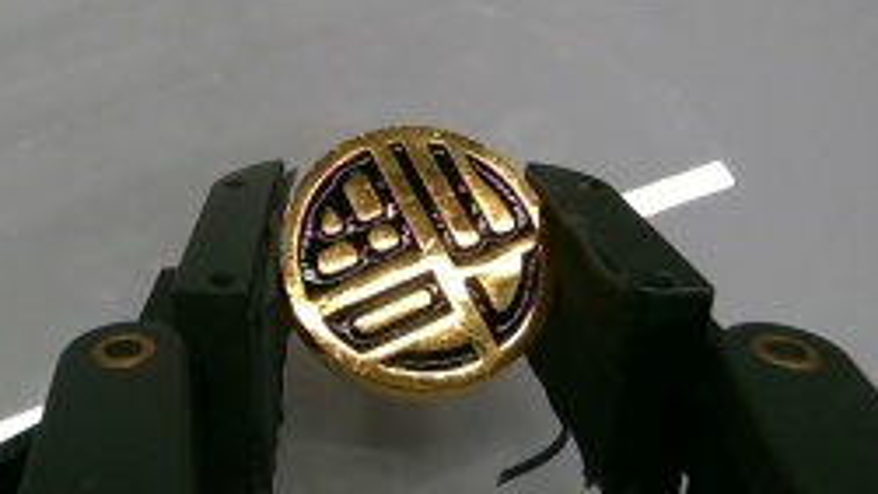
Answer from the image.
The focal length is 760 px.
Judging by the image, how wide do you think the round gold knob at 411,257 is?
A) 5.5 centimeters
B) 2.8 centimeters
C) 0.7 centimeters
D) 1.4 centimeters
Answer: B) 2.8 centimeters
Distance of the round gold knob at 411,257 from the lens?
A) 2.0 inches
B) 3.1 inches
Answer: B) 3.1 inches
